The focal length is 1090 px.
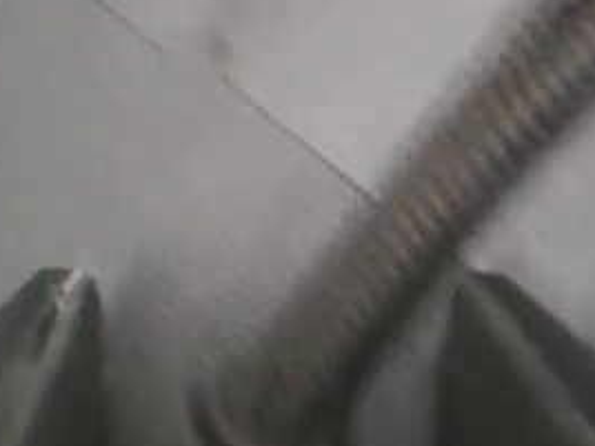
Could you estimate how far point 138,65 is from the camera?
15.6 cm

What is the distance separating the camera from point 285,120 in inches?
5.91

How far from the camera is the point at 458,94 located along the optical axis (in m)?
0.15

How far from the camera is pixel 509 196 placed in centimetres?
14.3

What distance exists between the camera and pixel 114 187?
153 mm

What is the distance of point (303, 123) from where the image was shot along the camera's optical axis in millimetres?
150

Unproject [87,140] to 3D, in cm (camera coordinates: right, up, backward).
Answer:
(-3.0, 1.2, -15.5)

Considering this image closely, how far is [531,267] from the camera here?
0.14 m

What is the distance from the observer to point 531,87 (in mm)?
144

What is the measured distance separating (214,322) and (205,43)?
0.04 meters

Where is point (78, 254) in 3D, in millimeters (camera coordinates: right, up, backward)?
(-30, -4, -152)

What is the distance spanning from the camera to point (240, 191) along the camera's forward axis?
149 mm

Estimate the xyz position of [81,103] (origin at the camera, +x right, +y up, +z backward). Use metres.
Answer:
(-0.031, 0.017, -0.157)
